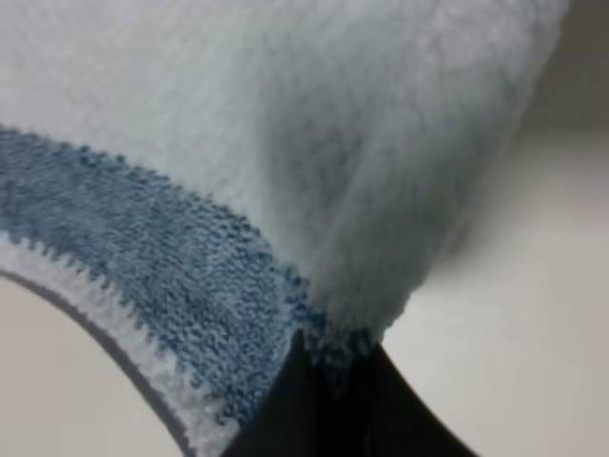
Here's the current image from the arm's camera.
Say the depth of the spot at pixel column 533, row 265. Round it. That's 18 centimetres.
What is the distance between the camera and the spot at pixel column 505, row 317? Round it. Depth: 19 centimetres.
What's the camera's distance to the spot at pixel column 559, row 252? Round it. Depth: 18 centimetres.
Depth estimate for the spot at pixel column 579, row 242, please. Round it. 18 centimetres, roughly.
In the actual world, the spot at pixel column 533, row 265 is how far from the spot at pixel column 505, row 317? Round it. Estimated: 2 centimetres.
So is the spot at pixel column 540, row 113 further from the camera than 30 centimetres, would you say? Answer yes or no. No.
Compute the norm of the vector from the spot at pixel column 540, row 113 to the spot at pixel column 559, row 252. Round it. roughly 4 centimetres
distance camera the spot at pixel column 579, row 228
Round it. Roughly 18 centimetres from the viewpoint.
